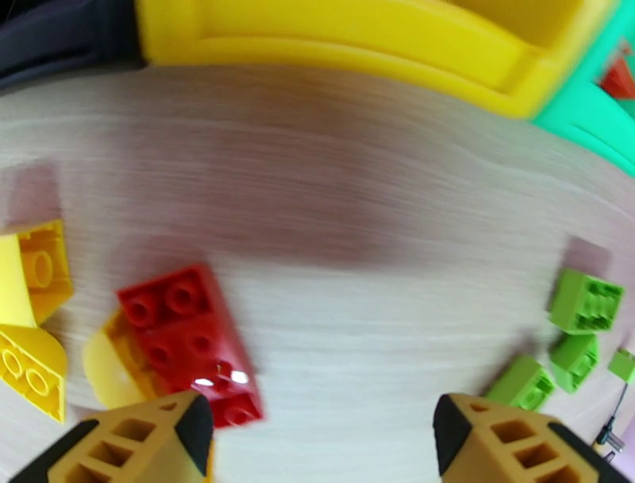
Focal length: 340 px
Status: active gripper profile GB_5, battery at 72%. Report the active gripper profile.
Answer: The active gripper profile is GB_5.
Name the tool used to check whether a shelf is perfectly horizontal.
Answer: A spirit level
Estimate the distance from the camera to the red lego near (188, 343). Reply in plain English.
Answer: About 95mm.
From the camera, how far is the spot at pixel (303, 176)? Reply in plain English.
Answer: Roughly 113mm from the viewpoint.
Find the distance between the spot at pixel (375, 197) and the camera. Reply in plain English.
Answer: Approximately 119mm.
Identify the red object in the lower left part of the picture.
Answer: It is a red toy building brick.
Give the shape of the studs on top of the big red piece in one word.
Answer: Round
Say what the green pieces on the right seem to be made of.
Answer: Hard plastic
